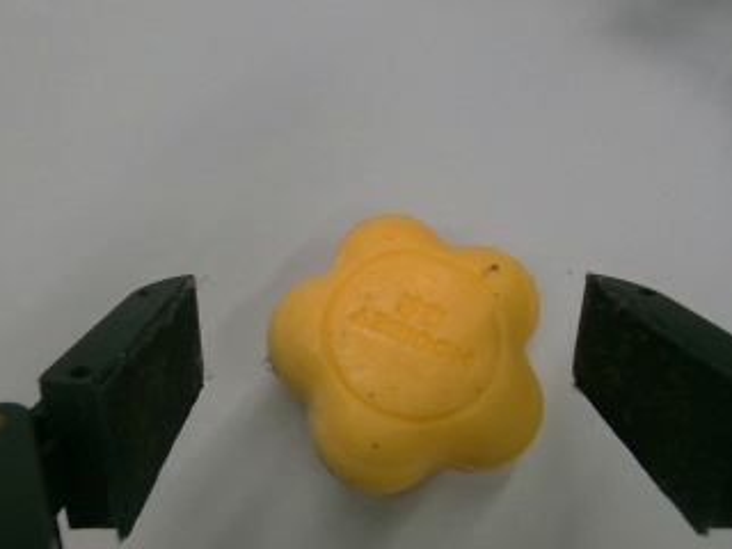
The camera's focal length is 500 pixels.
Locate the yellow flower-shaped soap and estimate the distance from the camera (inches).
x=408, y=348, 4.3 inches
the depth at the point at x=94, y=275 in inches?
5.9 inches from the camera.
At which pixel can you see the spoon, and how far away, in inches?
I'd need a view that shows the spoon, and this one doesn't.
